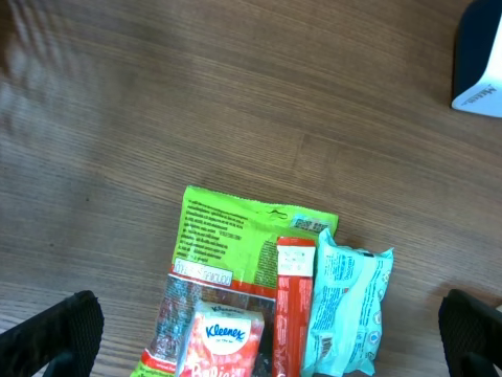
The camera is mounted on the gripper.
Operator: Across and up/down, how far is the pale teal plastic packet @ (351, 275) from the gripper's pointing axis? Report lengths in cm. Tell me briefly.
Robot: Move 6.8 cm right and 12.1 cm down.
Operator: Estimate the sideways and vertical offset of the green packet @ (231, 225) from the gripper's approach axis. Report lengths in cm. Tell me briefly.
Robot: You'd move 3.4 cm left and 8.1 cm down.
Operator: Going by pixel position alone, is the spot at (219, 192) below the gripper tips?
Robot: No.
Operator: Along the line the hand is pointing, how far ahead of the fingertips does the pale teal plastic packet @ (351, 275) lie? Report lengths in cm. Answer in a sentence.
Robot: The pale teal plastic packet @ (351, 275) lies ahead of the gripper tips, along the gripper axis, by 15.7 cm.
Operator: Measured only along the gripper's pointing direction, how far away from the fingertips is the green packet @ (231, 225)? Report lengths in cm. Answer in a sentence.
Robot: Along the gripper's pointing direction, the green packet @ (231, 225) lies ahead of the fingertips by 17.3 cm.
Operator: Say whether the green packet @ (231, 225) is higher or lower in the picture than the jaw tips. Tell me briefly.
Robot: In the picture, the green packet @ (231, 225) appears higher than the jaw tips.
